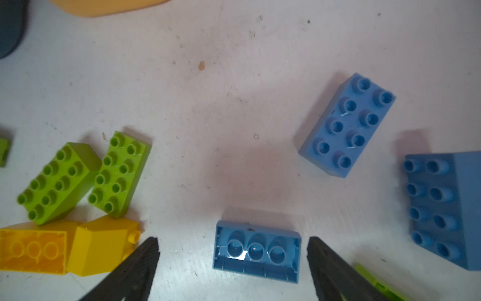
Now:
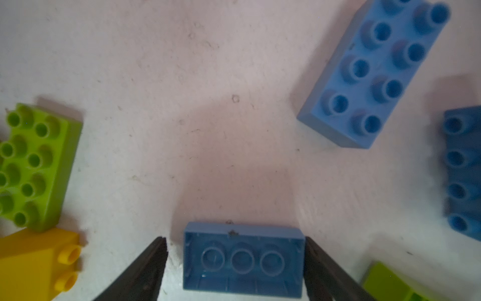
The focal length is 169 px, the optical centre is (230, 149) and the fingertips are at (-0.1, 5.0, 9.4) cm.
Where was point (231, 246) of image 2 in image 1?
[248, 240]
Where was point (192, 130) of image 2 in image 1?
[224, 155]
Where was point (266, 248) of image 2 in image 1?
[273, 244]
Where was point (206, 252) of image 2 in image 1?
[230, 243]
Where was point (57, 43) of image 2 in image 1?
[141, 93]
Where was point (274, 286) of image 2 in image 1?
[278, 273]
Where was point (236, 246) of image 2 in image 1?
[251, 240]
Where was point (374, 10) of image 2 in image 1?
[347, 91]
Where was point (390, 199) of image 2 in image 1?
[367, 216]
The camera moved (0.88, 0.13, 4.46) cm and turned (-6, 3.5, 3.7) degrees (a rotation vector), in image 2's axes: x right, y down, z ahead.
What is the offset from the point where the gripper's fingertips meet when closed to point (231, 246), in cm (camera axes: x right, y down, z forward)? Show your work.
Same point in image 1: (248, 240)
Lens distortion: small
With the camera's turn undone = (248, 240) rotated by (6, -3.5, -3.7) degrees = (242, 217)
Shift in y = 217 - 246 = -29 px
Pixels from centre = 217 - 149 = 68 px
Depth = (focal length × move down - pixels from centre × move ahead) / shift = (169 × 0.13 - 68 × 4.46) / (-29) = (21.97 - 303.28) / (-29) = -281.31 / (-29) = 9.7 cm
Right of the camera ≈ 0.0 cm
Down from the camera ≈ 5.2 cm
From the fingertips = (right, down, depth) - fingertips = (0.0, 5.2, 9.7) - (-0.1, 5.0, 9.4) = (0.1, 0.2, 0.3) cm
Is that point where the fingertips would close? yes
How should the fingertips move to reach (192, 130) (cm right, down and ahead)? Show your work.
Same point in image 1: (224, 155)
Lens distortion: small
With the camera's turn undone = (224, 155) rotated by (6, -3.5, -3.7) degrees = (213, 138)
Shift in x = 213 - 192 = 21 px
Pixels from centre = 213 - 230 = -17 px
Depth = (focal length × move right - pixels from centre × move ahead) / shift = (169 × 0.88 - (-17) × 4.46) / 21 = (148.72 - (-75.82)) / 21 = 224.54 / 21 = 10.7 cm
Right of the camera = (x - centre x) × depth / focal length = (192 - 230) × 10.7 / 169 = -2.4 cm
Down from the camera = (y - centre y) × depth / focal length = (130 - 149) × 10.7 / 169 = -1.2 cm
From the fingertips = (right, down, depth) - fingertips = (-2.4, -1.2, 10.7) - (-0.1, 5.0, 9.4) = (-2.3, -6.2, 1.3) cm
Is that point where the fingertips would close? no
